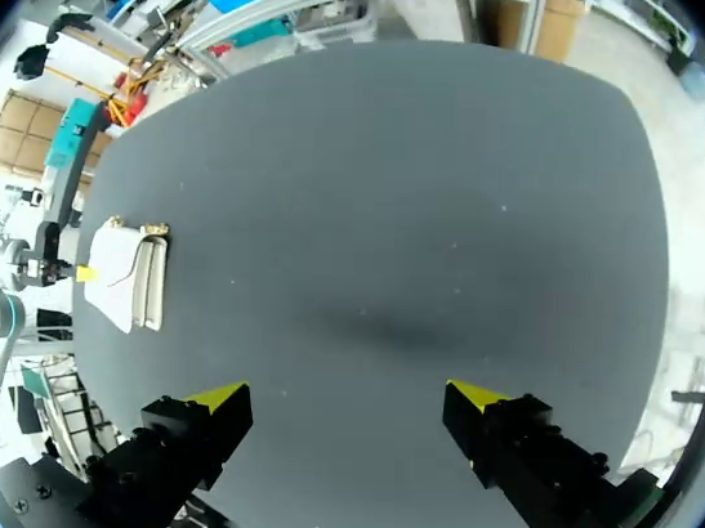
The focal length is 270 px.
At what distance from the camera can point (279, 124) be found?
0.935 feet

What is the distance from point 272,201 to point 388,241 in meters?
0.128

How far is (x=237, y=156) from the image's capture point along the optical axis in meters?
0.297

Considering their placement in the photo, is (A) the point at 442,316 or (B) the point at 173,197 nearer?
(A) the point at 442,316

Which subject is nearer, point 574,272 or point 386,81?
point 574,272

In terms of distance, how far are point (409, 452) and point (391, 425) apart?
0.033 meters

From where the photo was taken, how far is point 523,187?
0.201 metres

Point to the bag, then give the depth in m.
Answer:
[128,287], 0.266 m

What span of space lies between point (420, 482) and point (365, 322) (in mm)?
166

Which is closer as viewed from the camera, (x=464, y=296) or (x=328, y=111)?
(x=464, y=296)

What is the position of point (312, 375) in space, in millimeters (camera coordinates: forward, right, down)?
(233, -36, 101)

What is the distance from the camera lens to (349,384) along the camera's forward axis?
222 millimetres

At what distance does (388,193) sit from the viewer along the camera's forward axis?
235 millimetres

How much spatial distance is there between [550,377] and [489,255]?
0.398ft

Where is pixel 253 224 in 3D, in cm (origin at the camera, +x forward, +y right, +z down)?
(27.4, -10.4, -4.3)

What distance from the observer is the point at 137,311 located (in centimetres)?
27.2

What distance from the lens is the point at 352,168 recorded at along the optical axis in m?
0.249

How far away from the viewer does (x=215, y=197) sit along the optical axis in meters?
0.298
